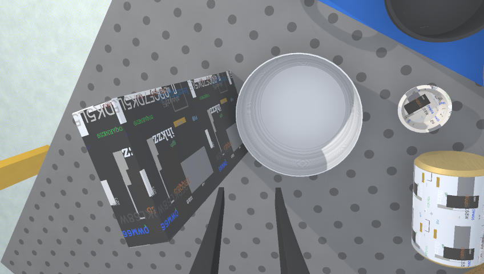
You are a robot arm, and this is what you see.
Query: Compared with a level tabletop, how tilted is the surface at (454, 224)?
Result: 8 degrees
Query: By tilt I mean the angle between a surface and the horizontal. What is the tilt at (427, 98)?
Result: 0 degrees
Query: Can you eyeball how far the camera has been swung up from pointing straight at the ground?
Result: 23 degrees
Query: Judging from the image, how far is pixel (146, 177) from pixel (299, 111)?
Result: 25 cm
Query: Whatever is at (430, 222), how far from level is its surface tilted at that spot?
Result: 44 degrees
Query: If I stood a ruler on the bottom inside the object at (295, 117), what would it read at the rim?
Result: 6 cm
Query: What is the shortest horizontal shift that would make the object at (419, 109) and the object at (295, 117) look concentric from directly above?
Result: 14 cm
